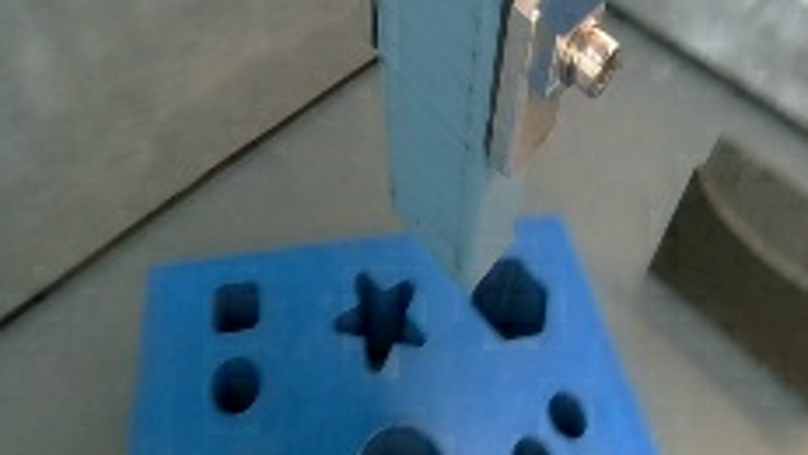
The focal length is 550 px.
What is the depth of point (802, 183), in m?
0.454
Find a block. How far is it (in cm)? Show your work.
Location: (330, 435)
Edge pixels: (134, 423), (641, 423)
Size in the image = 641 - 134 = 507 px
Physical size: about 22.9 cm
Distance from the camera = focal length * physical size / size in the image = 550 * 22.9 / 507 = 24.8 cm
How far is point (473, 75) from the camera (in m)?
0.124
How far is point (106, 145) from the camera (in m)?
0.338
